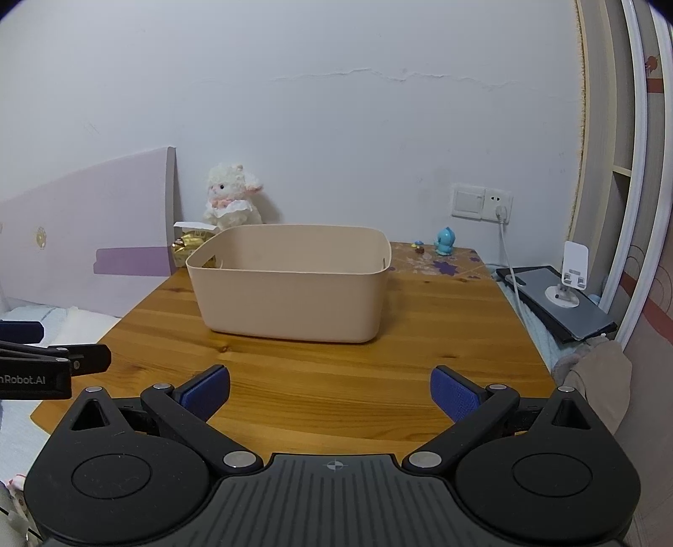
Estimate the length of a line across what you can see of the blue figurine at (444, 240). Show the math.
Physical span ≈ 7.3 cm
Edge pixels: (441, 255), (448, 226)
Span in pixels = √((448 - 441)² + (255 - 226)²) = 30 px
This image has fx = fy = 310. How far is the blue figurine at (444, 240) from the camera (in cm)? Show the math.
Distance from the camera = focal length × physical span / span in pixels = 310 × 7.3 / 30 = 75.4 cm
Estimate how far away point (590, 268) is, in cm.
74.2
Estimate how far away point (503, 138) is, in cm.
65.9
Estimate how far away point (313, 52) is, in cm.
61.2
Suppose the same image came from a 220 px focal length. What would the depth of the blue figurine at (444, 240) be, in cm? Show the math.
Distance from the camera = focal length × physical span / span in pixels = 220 × 7.3 / 30 = 53.5 cm
